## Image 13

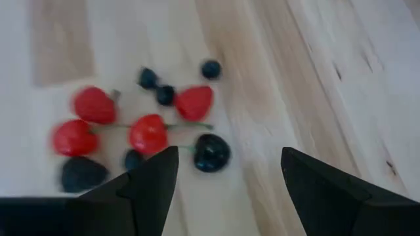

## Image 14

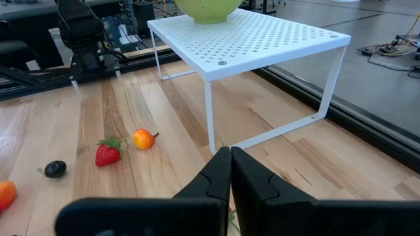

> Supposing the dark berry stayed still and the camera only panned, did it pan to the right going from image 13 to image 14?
yes
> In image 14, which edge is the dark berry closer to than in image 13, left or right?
left
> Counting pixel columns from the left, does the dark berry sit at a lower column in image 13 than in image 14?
no
